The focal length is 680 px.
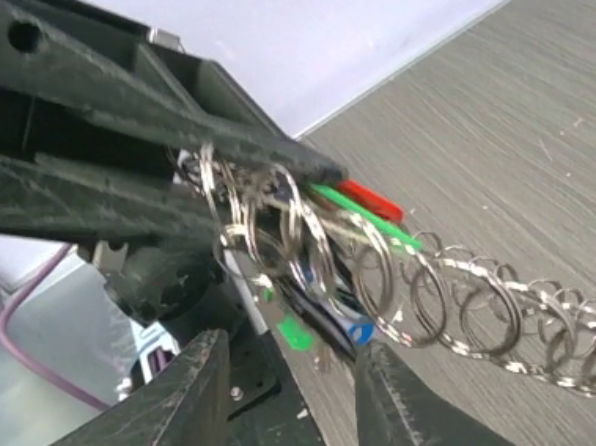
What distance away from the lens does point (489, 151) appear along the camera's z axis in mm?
636

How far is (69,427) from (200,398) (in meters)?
0.592

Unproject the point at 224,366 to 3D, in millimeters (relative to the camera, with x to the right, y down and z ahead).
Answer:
(-15, 28, 132)

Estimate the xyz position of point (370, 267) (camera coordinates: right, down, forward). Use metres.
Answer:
(0.014, 0.009, 0.133)

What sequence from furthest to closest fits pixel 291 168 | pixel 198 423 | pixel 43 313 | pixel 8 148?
pixel 43 313
pixel 8 148
pixel 291 168
pixel 198 423

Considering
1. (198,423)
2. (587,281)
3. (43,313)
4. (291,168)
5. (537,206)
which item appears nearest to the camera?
(198,423)

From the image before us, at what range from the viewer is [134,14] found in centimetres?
75.7

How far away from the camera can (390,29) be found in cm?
86.6

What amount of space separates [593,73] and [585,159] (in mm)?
120

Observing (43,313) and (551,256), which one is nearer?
(551,256)

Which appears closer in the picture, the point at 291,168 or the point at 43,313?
the point at 291,168

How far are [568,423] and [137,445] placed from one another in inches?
15.79

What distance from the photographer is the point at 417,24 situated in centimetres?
87.5

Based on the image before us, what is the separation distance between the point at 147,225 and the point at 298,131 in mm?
738

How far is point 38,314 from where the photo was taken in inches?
31.40

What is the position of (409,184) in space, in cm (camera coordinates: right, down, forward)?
(10.7, -3.6, 65.8)

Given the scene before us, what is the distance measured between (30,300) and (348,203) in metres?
0.764

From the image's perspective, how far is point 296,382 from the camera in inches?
21.48

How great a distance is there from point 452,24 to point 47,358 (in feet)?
2.101

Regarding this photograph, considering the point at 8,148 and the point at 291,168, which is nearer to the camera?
the point at 291,168

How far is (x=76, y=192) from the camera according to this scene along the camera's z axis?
6.43 inches

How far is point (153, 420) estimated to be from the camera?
93mm

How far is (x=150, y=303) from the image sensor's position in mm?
531
